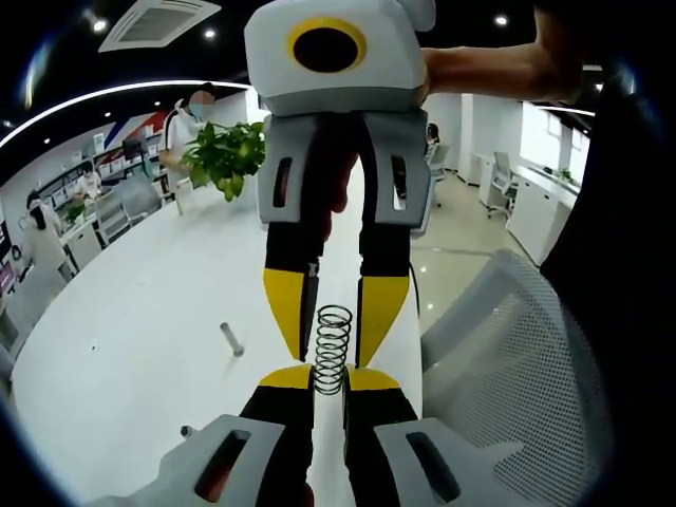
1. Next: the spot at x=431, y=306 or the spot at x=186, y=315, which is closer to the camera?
spot at x=186, y=315
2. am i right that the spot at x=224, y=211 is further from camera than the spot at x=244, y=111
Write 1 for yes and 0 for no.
0
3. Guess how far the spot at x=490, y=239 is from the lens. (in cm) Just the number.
204.1
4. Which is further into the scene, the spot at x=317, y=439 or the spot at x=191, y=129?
spot at x=191, y=129
